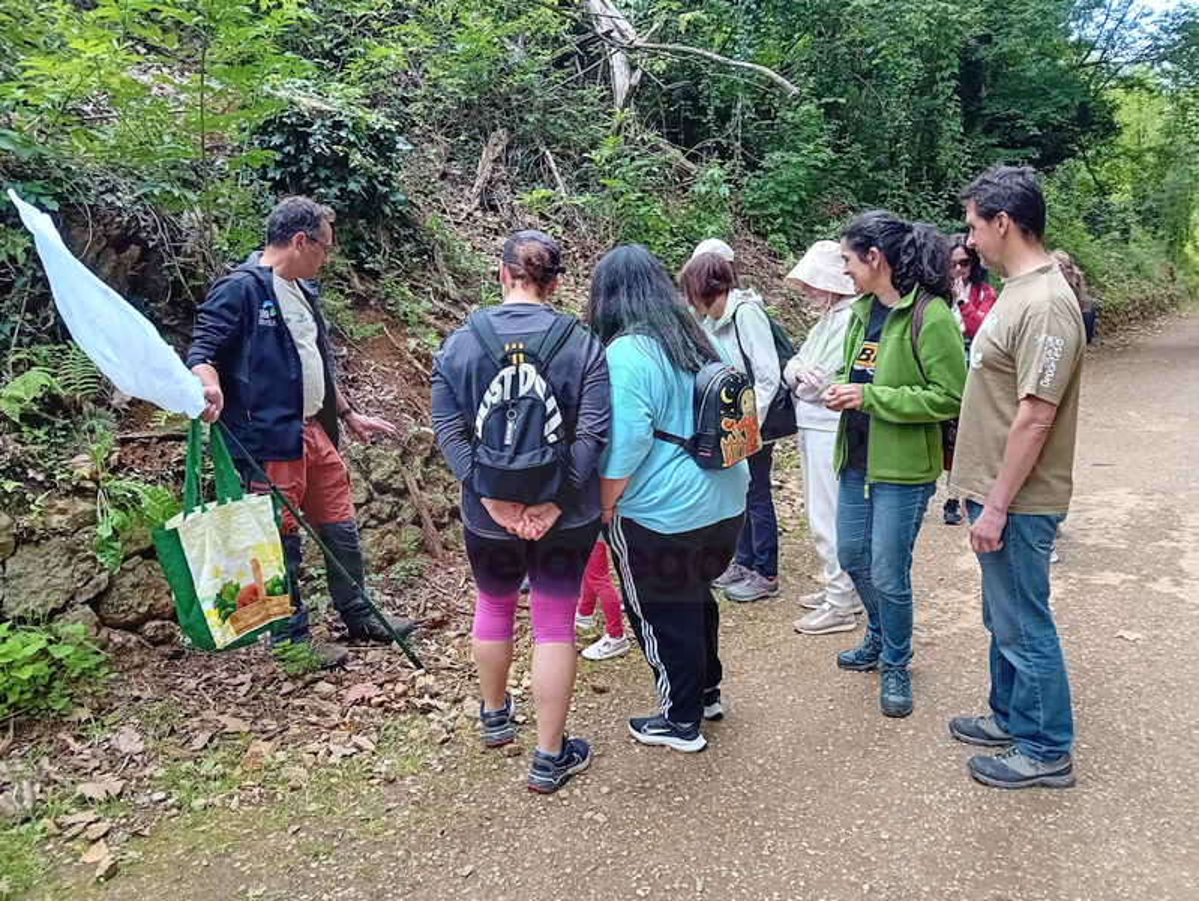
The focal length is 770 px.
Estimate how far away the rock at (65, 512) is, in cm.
361.7
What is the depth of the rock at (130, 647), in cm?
360.0
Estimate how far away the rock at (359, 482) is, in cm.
478.5
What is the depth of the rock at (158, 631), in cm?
374.0
